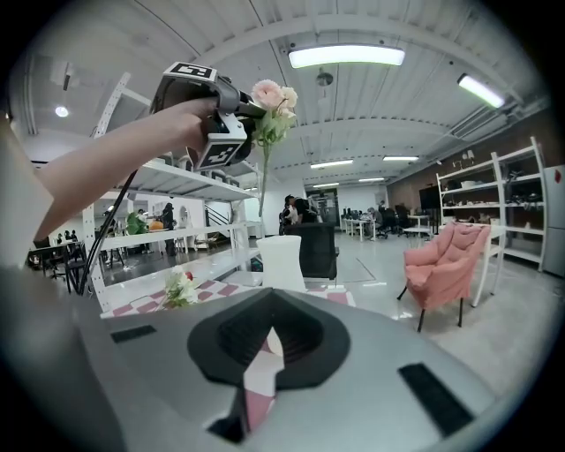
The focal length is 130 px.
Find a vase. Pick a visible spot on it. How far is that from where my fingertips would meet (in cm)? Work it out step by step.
Where the fingertips would meet: at (266, 287), depth ≈ 10.7 cm
Vase: at (282, 262), depth ≈ 20.4 cm
Ahead = object depth - fingertip depth = 20.4 - 10.7 = 9.7 cm
Right of the fingertips ≈ 1.9 cm
Down from the fingertips ≈ 0.6 cm
Total distance = √(ahead² + right² + down²) = √(9.7² + 1.9² + 0.6²) = 9.9 cm
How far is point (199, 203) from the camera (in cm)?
384.0
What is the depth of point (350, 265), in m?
2.41
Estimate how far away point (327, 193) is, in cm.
493.2
